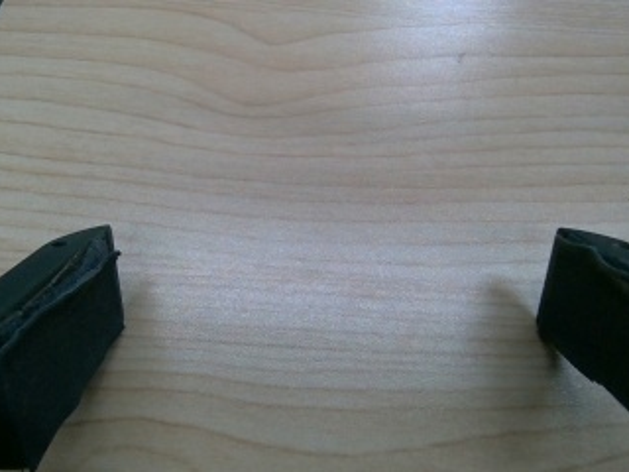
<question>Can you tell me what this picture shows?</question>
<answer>It shows two dark gripper fingers, one on each side, above a bare, pale surface with a wavy grain pattern.</answer>
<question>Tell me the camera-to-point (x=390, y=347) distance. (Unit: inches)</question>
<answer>3.7 inches</answer>
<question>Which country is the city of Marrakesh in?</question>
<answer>Marrakesh is in Morocco.</answer>
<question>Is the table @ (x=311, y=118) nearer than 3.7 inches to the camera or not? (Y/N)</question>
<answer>N</answer>
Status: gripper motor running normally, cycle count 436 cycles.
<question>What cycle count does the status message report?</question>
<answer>436 cycles</answer>
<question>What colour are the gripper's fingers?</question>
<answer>The gripper's fingers are black.</answer>
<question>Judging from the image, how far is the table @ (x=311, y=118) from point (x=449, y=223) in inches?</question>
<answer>1.8 inches</answer>
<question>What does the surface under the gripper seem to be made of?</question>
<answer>It seems to be made of wood or a wood-grain laminate.</answer>
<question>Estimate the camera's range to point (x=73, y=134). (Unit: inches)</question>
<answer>4.4 inches</answer>
